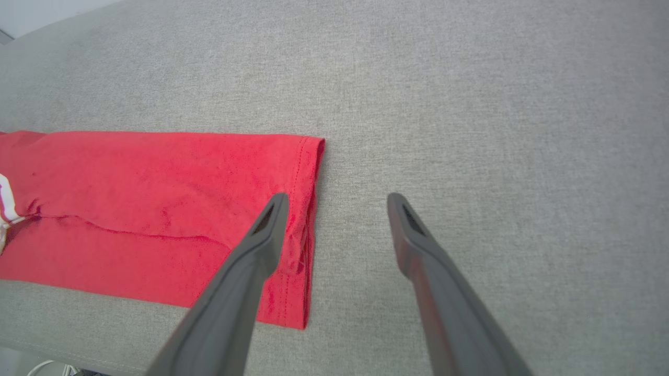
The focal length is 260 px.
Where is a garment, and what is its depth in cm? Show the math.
Location: (157, 203)
Endpoints: (147, 301), (163, 132)
Apparent size = √((163 − 147)² + (301 − 132)²) = 170 px
Actual size ≈ 14.7 cm
Distance = focal length × actual size ÷ apparent size = 260 × 14.7 ÷ 170 = 22.5 cm
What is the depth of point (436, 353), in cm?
6.4
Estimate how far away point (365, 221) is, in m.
0.190
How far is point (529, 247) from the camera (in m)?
0.168
